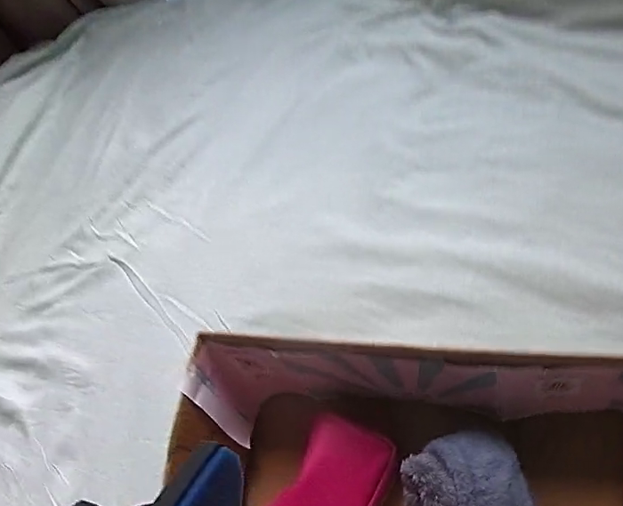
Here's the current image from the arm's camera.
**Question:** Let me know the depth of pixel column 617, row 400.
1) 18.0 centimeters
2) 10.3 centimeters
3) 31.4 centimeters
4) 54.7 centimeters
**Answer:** 3)

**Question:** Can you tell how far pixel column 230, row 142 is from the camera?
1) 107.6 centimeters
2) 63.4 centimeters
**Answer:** 2)

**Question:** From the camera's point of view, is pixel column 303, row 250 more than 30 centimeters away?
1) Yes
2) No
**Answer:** 1)

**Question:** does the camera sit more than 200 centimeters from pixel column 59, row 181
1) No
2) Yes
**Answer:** 1)

